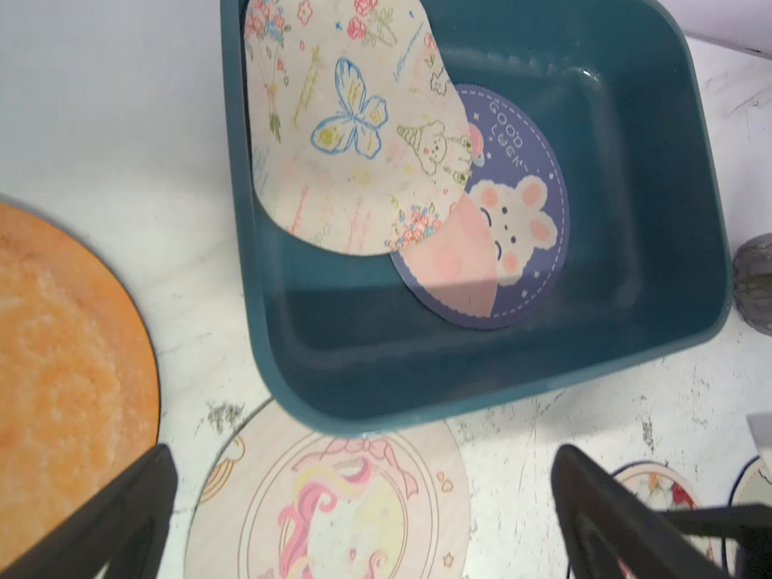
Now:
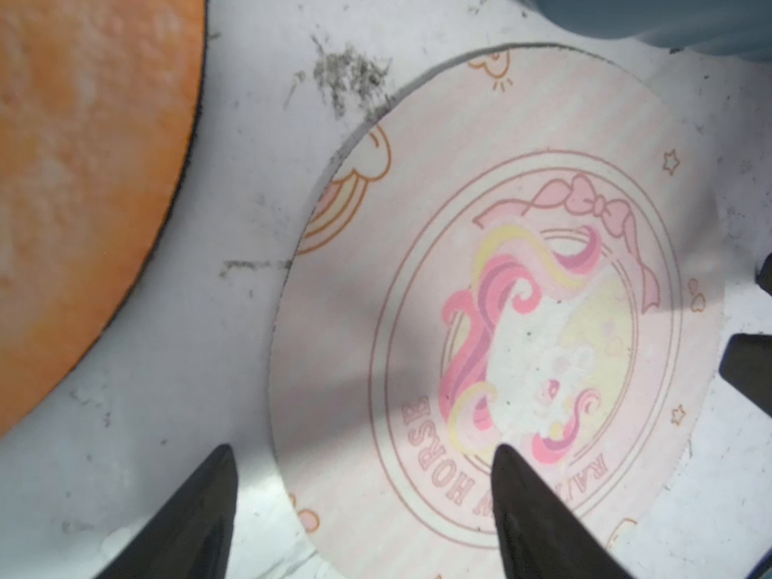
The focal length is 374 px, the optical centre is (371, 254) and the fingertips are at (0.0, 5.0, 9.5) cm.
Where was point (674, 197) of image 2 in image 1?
[415, 430]
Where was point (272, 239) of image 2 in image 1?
[188, 497]
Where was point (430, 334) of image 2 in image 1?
[271, 533]
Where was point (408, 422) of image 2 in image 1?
out of view
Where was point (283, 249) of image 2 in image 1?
[193, 501]
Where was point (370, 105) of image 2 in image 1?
[235, 424]
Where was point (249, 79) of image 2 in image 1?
[178, 428]
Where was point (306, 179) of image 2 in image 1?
[204, 466]
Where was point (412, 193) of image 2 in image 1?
[257, 462]
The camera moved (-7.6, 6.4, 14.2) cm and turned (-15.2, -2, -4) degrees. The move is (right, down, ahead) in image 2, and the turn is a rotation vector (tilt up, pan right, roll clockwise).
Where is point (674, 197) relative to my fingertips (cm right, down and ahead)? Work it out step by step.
Same point in image 1: (415, 430)
Lens distortion: small
With the camera's turn undone = (415, 430) rotated by (15.2, 2, 4) degrees = (416, 323)
Shift in x = 416 - 674 = -258 px
Pixels from centre = 416 - 371 = 45 px
Depth = (focal length * move right - pixels from centre * move ahead) / shift = (374 * (-7.6) - 45 * 14.2) / (-258) = (-2842.4 - 639) / (-258) = -3481.4 / (-258) = 13.5 cm
Right of the camera ~ 10.9 cm
Down from the camera ~ -1.9 cm
From the fingertips = (right, down, depth) - fingertips = (10.9, -1.9, 13.5) - (0.0, 5.0, 9.5) = (10.9, -6.9, 4.0) cm
Would closing now pinch that exact spot? no
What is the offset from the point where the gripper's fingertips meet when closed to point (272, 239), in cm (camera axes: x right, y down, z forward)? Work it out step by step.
Same point in image 1: (188, 497)
Lens distortion: small, but non-square pixels can throw off triangulation
Depth by eye ~ 9.2 cm
Right of the camera = (x - centre x) * depth / focal length = (272 - 371) * 9.2 / 374 = -2.4 cm
Down from the camera = (y - centre y) * depth / focal length = (239 - 254) * 9.2 / 374 = -0.4 cm
From the fingertips = (right, down, depth) - fingertips = (-2.4, -0.4, 9.2) - (0.0, 5.0, 9.5) = (-2.4, -5.4, -0.3) cm
Would closing now pinch that exact spot? no
